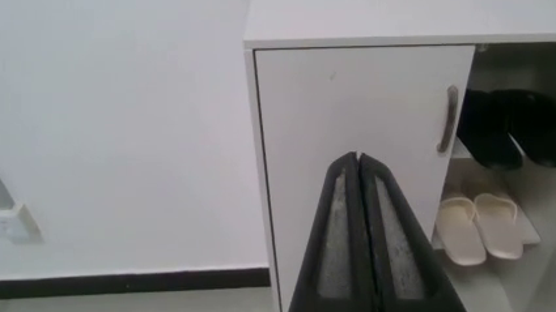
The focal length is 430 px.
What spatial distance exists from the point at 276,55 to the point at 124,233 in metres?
0.644

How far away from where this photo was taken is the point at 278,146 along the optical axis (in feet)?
1.587

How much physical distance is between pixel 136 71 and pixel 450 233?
22.62 inches

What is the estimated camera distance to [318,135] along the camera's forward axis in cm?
47.6

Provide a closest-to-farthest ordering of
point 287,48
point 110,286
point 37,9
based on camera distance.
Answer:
point 287,48 < point 37,9 < point 110,286

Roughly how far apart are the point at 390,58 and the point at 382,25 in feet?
0.116

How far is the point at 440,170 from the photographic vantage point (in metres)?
0.510

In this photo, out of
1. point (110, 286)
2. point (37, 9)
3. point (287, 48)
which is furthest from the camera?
point (110, 286)

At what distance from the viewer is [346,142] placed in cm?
48.3

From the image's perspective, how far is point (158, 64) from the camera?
2.328 ft

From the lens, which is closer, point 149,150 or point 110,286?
point 149,150

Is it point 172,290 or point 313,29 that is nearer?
point 313,29

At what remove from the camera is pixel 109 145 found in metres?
0.799

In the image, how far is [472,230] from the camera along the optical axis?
69.5 cm

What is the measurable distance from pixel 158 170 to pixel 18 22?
306mm

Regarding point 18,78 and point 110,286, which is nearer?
point 18,78

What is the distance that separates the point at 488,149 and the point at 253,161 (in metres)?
0.416

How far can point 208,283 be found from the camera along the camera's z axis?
1.006 meters

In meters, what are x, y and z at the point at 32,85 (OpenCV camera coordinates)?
(-0.386, -0.110, 0.735)

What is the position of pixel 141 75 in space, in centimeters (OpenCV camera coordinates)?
(-21.2, -12.7, 72.0)

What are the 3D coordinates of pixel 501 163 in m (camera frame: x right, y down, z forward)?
(0.295, 0.010, 0.542)

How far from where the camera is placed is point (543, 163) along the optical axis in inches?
21.51

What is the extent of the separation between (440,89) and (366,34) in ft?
0.337
